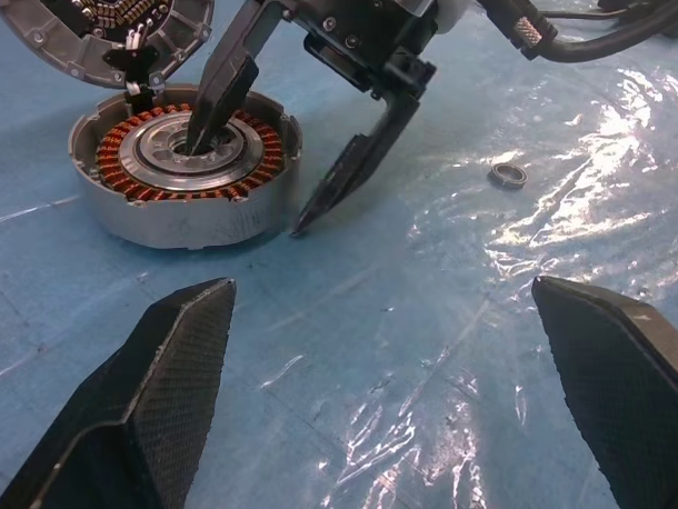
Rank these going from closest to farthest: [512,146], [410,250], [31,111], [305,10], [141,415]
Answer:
[141,415], [305,10], [410,250], [31,111], [512,146]

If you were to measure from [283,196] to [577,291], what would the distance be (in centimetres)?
12.9

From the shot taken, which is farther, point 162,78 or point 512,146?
point 512,146

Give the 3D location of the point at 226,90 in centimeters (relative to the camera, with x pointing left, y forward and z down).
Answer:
(4.6, 17.6, -6.7)

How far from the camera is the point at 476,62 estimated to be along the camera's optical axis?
36.2 centimetres

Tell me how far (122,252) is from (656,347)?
0.175 metres

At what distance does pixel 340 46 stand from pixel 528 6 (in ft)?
0.214

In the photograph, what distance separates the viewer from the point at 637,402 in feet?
0.220

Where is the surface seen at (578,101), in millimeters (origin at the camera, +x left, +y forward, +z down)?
(-185, 333, -118)

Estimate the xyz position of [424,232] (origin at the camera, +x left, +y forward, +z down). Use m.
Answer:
(-0.040, 0.203, -0.010)

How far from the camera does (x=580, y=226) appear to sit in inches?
8.77

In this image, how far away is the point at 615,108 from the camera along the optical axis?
0.332m

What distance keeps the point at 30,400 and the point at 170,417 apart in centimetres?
9.1

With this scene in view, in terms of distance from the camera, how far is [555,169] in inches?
10.24

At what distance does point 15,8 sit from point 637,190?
32.2cm

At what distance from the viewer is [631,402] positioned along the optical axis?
0.223 ft

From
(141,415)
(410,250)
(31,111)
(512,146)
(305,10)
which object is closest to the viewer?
(141,415)

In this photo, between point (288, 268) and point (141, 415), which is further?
point (288, 268)

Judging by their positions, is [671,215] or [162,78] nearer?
[162,78]

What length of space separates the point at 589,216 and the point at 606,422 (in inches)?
7.29

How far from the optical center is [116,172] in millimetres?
172

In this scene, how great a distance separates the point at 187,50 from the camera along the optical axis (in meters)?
0.211

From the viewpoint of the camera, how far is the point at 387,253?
0.625 ft
